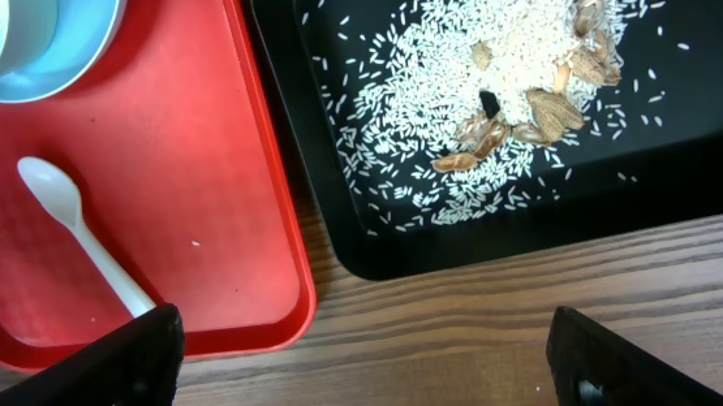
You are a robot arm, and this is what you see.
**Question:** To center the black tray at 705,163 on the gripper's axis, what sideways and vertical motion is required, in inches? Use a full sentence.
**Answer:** To line the gripper up with the black tray at 705,163 in its own frame, it should move 7.7 inches right and 1.0 inches down.

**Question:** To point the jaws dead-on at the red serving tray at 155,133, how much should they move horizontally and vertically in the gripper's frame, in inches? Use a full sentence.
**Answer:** The in-plane displacement from the gripper axis to the red serving tray at 155,133 amounts to 5.5 inches left and 0.9 inches down.

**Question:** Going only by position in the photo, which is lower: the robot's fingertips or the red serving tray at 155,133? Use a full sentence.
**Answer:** The robot's fingertips are lower in the photo.

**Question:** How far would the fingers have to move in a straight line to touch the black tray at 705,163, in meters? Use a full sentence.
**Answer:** The Euclidean distance from the gripper fingertips to the black tray at 705,163 is 0.248 meters.

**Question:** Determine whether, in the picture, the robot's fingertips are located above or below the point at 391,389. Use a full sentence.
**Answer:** In the picture, the robot's fingertips are above the point at 391,389.

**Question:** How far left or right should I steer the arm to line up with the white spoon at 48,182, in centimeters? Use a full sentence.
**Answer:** The lateral move that lines the hand up with the white spoon at 48,182 is 22.0 centimeters left.

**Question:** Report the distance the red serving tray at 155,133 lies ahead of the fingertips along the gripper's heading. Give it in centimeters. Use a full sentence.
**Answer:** The along-axis distance from the fingertips to the red serving tray at 155,133 works out to 19.2 centimeters.

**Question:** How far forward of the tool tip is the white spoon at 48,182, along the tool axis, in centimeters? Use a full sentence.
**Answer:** The along-axis distance from the fingertips to the white spoon at 48,182 works out to 18.7 centimeters.

